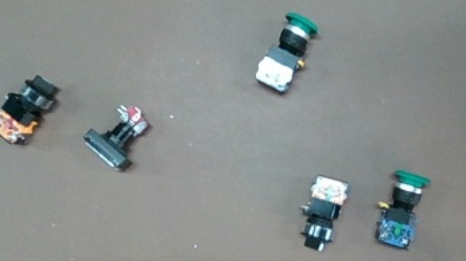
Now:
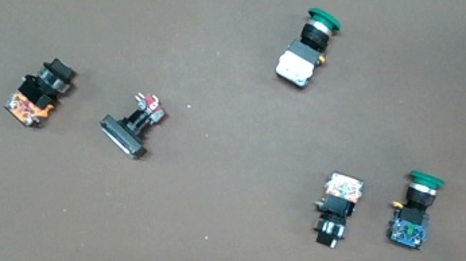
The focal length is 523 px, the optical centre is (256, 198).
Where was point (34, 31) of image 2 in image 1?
[15, 49]
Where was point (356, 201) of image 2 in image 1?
[341, 203]
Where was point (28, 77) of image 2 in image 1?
[11, 95]
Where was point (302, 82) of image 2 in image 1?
[282, 87]
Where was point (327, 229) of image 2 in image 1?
[314, 233]
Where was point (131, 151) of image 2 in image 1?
[115, 164]
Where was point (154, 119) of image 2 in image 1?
[137, 130]
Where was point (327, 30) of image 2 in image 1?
[305, 34]
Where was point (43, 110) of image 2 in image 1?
[27, 127]
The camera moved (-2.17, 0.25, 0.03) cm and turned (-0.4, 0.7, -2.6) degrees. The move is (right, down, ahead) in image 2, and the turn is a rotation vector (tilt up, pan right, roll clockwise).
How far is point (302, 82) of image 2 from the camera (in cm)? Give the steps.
Match in image 1: (282, 87)
Lens distortion: small
With the camera's turn undone = (282, 87) rotated by (0.4, -0.7, 2.6) degrees = (281, 84)
Shift in x = 281 - 302 = -21 px
Pixels from centre = 281 - 256 = 25 px
Depth = (focal length × move right - pixels from centre × move ahead) / shift = (523 × (-2.17) - 25 × 0.03) / (-21) = (-1134.91 - 0.75) / (-21) = -1135.66 / (-21) = 54.1 cm
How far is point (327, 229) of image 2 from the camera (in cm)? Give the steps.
Match in image 1: (314, 233)
Lens distortion: small
With the camera's turn undone = (314, 233) rotated by (0.4, -0.7, 2.6) degrees = (306, 232)
Shift in x = 306 - 327 = -21 px
Pixels from centre = 306 - 256 = 50 px
Depth = (focal length × move right - pixels from centre × move ahead) / shift = (523 × (-2.17) - 50 × 0.03) / (-21) = (-1134.91 - 1.5) / (-21) = -1136.41 / (-21) = 54.1 cm
